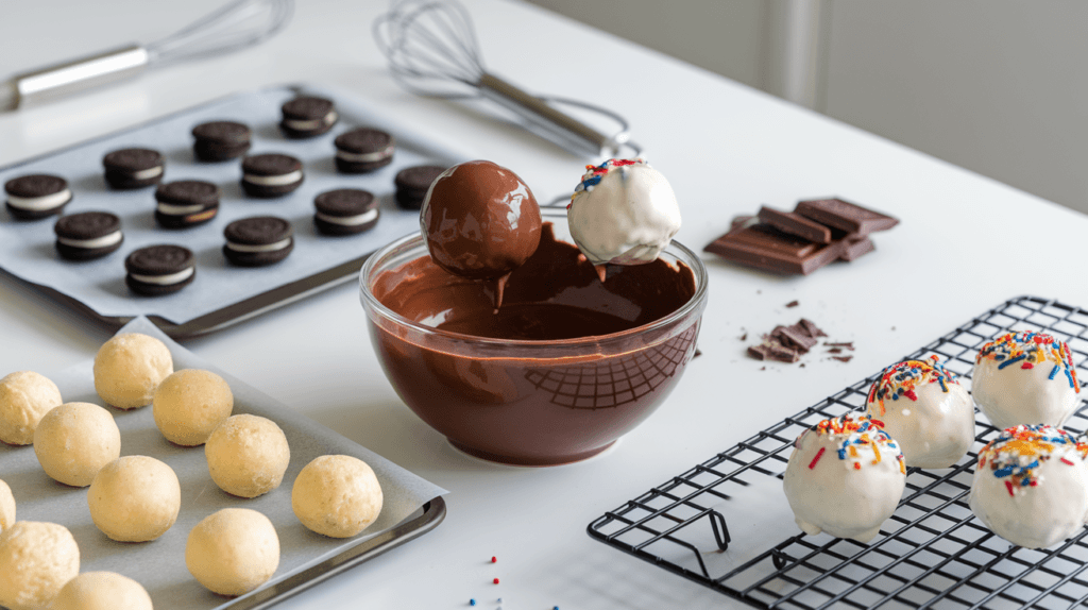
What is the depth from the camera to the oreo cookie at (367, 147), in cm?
158.6
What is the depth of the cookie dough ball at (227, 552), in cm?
116.6
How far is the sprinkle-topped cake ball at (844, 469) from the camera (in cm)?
118.3
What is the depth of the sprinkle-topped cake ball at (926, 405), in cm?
122.8
